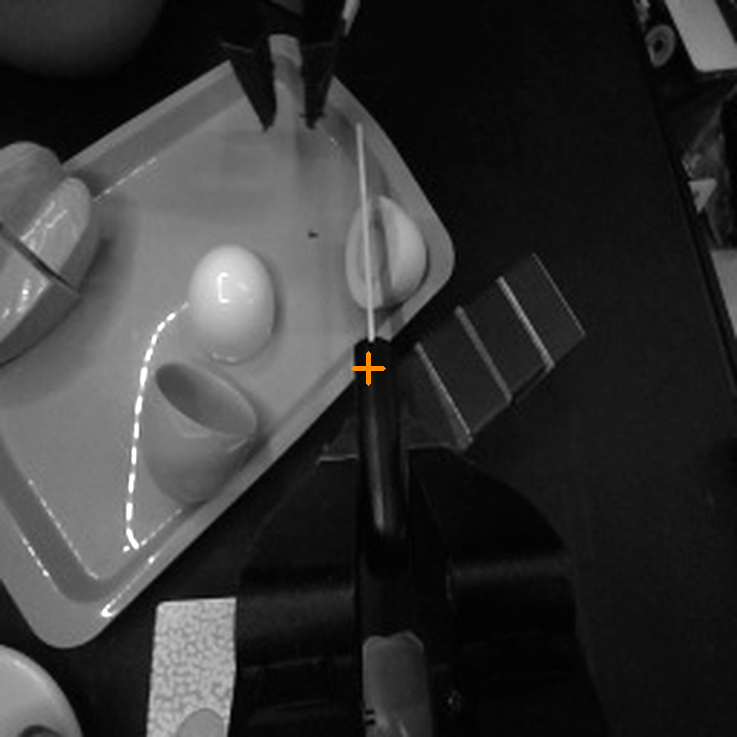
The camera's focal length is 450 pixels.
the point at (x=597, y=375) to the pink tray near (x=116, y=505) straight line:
242 millimeters
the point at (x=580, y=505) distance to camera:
222 millimeters
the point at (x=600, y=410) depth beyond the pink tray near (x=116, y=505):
44 millimeters
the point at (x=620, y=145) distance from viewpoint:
293 millimeters
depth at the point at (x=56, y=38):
211 millimeters
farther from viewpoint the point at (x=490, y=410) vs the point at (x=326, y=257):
the point at (x=326, y=257)
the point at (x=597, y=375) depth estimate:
244 millimeters
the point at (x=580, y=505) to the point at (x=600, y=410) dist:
42 millimeters
